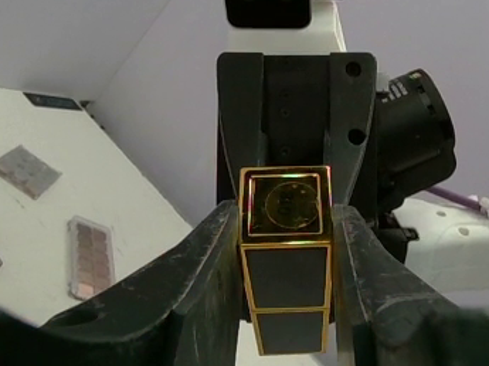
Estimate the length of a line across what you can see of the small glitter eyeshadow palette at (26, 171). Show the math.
Real size ≈ 6.7 cm
Edges: (3, 155), (48, 187)
Size in the image = sqrt((48 - 3)^2 + (187 - 155)^2) = 55 px
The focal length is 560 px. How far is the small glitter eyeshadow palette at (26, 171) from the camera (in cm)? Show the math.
Depth = focal length * real size / size in the image = 560 * 6.7 / 55 = 68.2 cm
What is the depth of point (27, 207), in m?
0.653
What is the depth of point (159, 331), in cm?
7.0
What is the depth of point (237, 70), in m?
0.246
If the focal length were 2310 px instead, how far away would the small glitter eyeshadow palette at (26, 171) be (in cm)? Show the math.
Depth = focal length * real size / size in the image = 2310 * 6.7 / 55 = 281.4 cm
